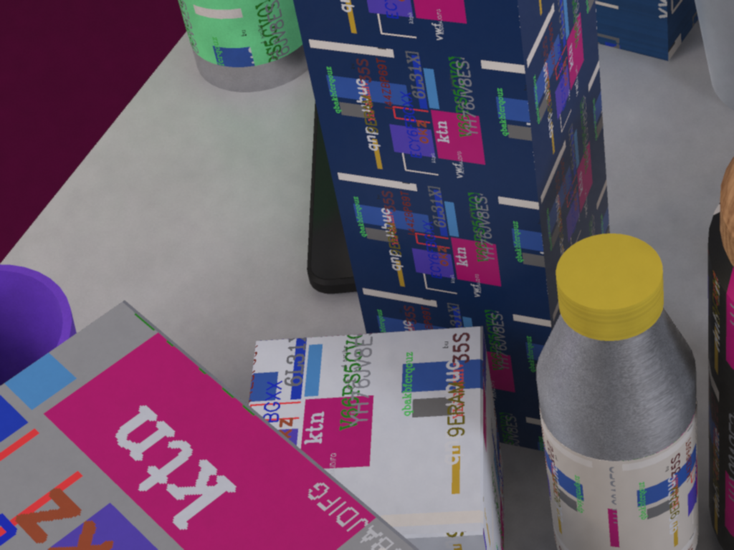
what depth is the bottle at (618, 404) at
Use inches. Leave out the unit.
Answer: 19.2
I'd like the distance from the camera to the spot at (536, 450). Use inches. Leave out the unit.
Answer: 24.2
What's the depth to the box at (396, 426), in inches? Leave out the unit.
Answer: 21.0
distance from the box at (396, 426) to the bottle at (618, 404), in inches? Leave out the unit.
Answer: 3.1
